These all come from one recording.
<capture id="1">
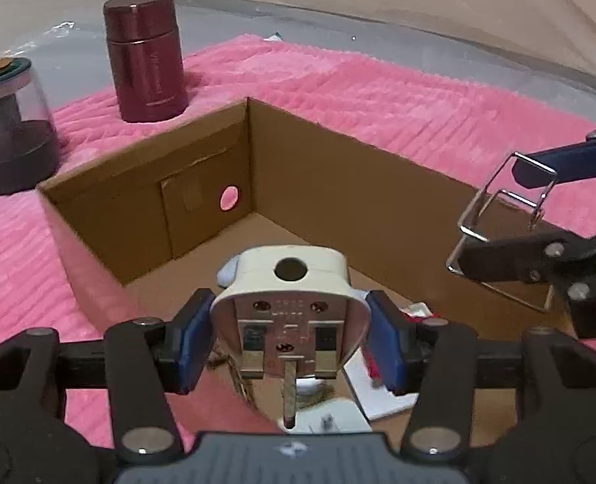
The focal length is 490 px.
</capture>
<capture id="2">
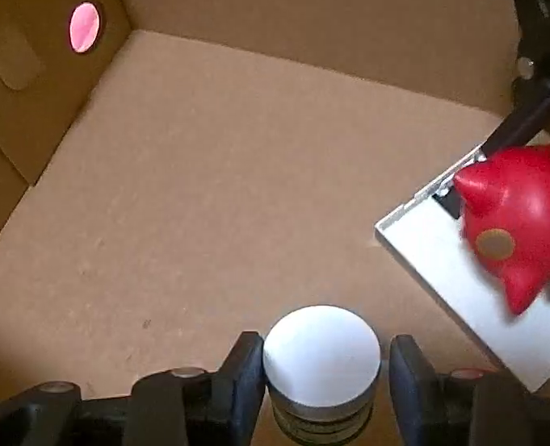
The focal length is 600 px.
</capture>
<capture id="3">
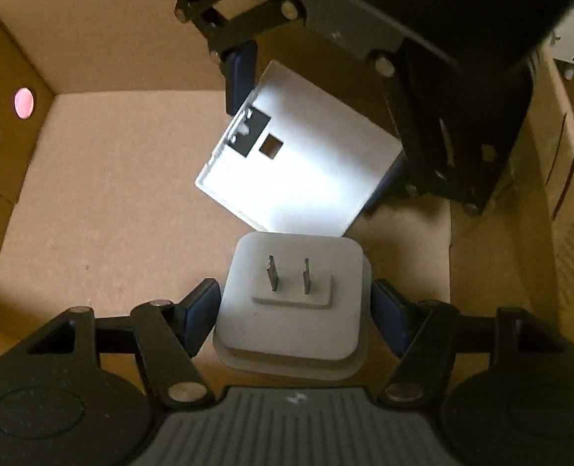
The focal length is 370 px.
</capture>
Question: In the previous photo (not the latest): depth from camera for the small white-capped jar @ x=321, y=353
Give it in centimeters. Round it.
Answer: 14cm

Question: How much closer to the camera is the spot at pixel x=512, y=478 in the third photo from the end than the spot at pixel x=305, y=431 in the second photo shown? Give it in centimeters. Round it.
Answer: 10cm

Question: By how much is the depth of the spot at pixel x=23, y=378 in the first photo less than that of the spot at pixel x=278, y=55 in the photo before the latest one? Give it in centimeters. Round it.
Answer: 21cm

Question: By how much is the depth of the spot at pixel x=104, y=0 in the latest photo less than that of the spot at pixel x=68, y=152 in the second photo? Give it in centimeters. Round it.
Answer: 11cm

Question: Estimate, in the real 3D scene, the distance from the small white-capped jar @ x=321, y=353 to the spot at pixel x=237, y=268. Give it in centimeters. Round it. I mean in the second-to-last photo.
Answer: 10cm

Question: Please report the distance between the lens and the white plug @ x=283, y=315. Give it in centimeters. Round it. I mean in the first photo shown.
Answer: 14cm

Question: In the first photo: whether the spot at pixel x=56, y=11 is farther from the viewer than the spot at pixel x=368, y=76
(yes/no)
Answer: yes

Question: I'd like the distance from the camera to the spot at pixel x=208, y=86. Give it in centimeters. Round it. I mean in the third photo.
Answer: 25cm

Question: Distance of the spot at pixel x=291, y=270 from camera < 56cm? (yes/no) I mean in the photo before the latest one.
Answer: yes

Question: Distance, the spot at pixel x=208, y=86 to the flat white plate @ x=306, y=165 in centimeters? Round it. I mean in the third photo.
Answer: 12cm

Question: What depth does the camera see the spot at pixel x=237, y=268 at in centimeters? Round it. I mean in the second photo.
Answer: 24cm

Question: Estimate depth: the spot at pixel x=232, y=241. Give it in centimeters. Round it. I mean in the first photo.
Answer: 48cm

